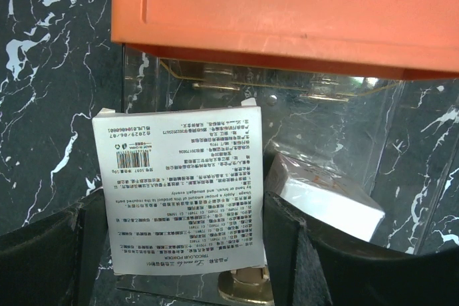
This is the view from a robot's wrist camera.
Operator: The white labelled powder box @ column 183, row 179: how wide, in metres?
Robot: 0.073 m
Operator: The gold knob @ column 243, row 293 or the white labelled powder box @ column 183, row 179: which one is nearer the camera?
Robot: the white labelled powder box
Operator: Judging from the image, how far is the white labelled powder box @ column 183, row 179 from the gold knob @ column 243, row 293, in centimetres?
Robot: 8.9 cm
